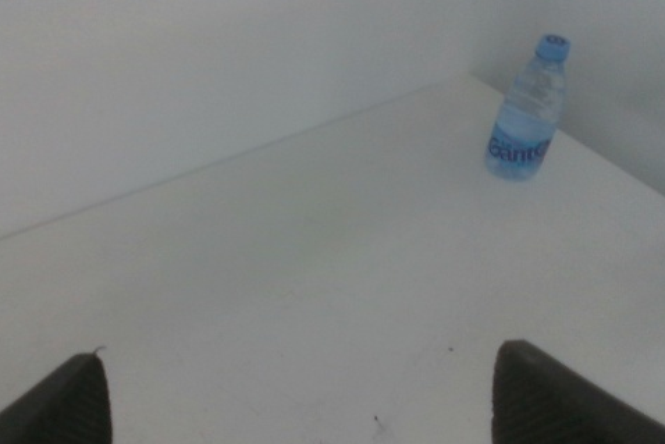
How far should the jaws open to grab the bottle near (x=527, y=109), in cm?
6.2
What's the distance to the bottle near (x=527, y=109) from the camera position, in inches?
26.7
